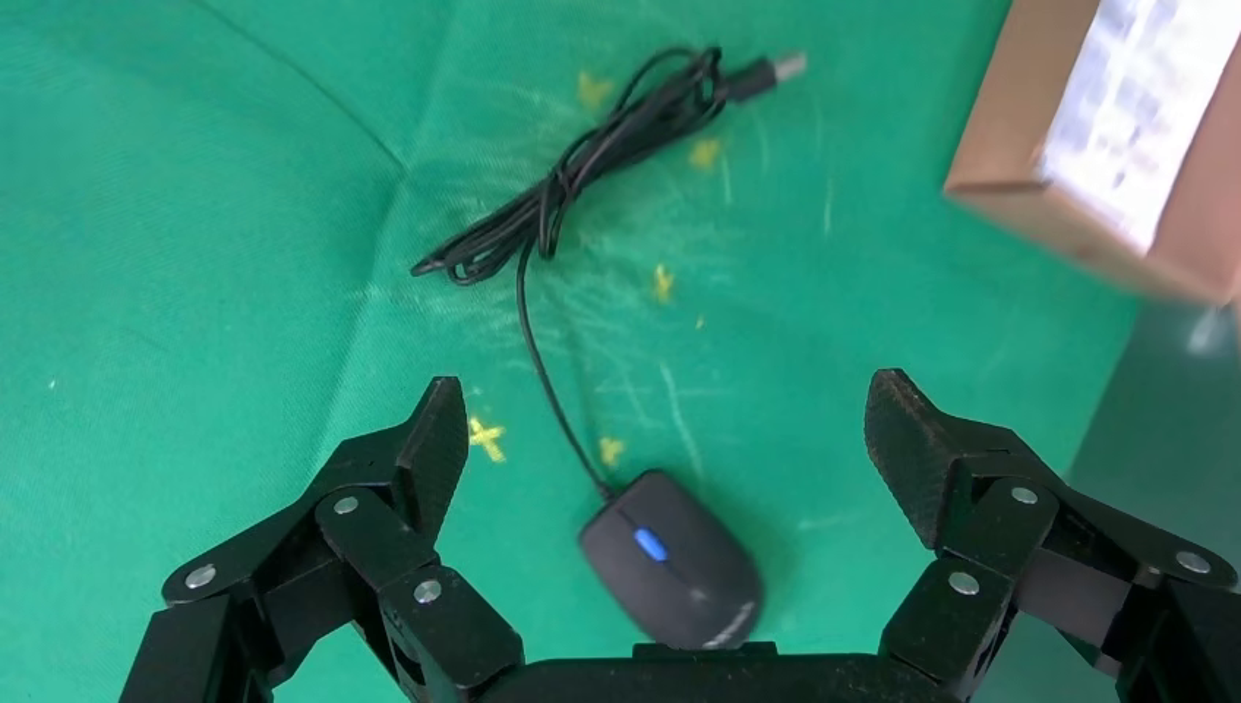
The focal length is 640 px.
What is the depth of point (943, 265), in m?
0.334
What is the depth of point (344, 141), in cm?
22.1
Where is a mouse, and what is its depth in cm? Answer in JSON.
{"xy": [673, 558], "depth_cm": 29.4}
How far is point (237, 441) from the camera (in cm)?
23.0
